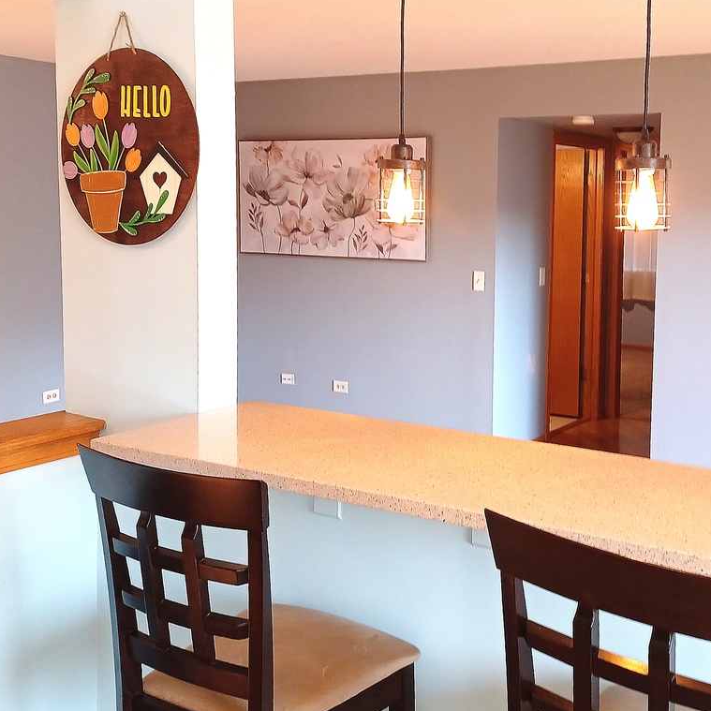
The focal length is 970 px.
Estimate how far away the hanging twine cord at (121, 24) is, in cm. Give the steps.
Opposite edges: (124, 11), (132, 51)
Physical size ≈ 9.5 cm
Size in the image = sqrt((132 - 124)^2 + (51 - 11)^2) = 41 px
Distance from the camera = focal length * physical size / size in the image = 970 * 9.5 / 41 = 224.8 cm
